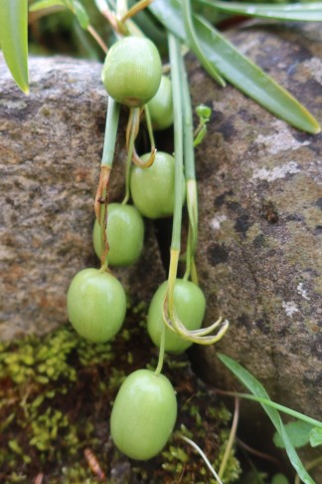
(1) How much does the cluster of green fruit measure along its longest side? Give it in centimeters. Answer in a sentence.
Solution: A ruler laid along the cluster of green fruit would read about 7.8 centimeters.
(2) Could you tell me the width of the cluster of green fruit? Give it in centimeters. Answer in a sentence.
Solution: To grasp the cluster of green fruit, the gripper must open about 2.2 centimeters.
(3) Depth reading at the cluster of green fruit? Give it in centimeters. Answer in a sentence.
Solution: The scene depth at the cluster of green fruit is 13.2 centimeters.
